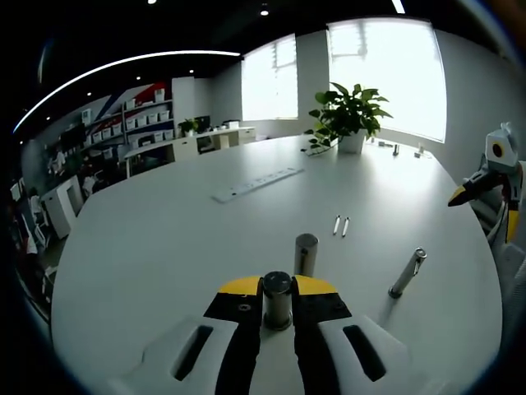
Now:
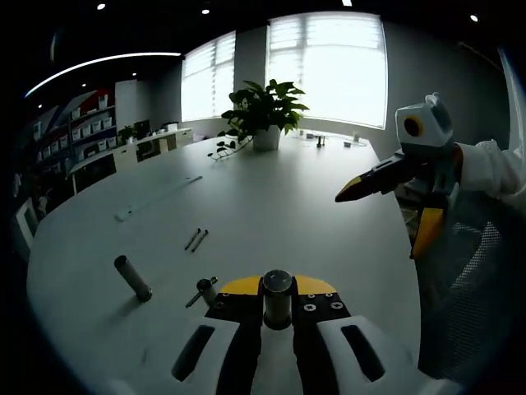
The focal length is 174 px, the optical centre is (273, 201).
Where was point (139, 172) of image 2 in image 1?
[221, 159]
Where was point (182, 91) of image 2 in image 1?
[242, 91]
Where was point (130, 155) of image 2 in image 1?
[190, 147]
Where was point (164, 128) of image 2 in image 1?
[225, 125]
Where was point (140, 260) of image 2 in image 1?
[276, 245]
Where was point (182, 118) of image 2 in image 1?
[243, 117]
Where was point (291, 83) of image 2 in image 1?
[376, 90]
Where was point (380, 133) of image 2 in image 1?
[441, 146]
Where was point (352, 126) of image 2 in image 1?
[415, 137]
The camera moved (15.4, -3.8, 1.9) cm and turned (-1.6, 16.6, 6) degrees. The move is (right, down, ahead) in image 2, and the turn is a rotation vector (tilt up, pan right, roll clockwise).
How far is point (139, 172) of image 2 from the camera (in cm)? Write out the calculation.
In image 1: (221, 159)
Lens distortion: too large to triangulate
Depth by eye ≈ 59.0 cm
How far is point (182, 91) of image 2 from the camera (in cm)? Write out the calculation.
In image 1: (242, 91)
Lens distortion: too large to triangulate
Depth by eye ≈ 305.5 cm
